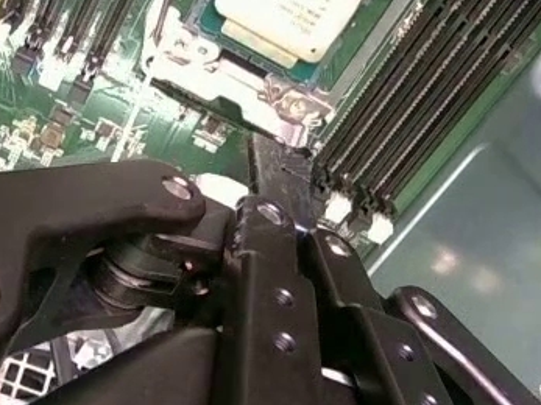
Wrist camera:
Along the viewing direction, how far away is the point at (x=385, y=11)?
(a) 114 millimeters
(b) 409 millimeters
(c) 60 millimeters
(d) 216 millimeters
(d) 216 millimeters
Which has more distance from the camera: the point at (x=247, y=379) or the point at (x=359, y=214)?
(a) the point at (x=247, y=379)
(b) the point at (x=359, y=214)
(b) the point at (x=359, y=214)
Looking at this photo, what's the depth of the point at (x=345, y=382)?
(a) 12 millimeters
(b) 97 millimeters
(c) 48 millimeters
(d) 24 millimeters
(b) 97 millimeters
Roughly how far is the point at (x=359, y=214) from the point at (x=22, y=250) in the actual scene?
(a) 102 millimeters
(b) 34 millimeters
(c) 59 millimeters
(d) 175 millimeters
(d) 175 millimeters
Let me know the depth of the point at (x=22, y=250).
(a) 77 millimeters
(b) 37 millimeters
(a) 77 millimeters
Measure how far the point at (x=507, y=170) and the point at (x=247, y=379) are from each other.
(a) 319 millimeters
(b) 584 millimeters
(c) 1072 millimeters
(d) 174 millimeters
(d) 174 millimeters
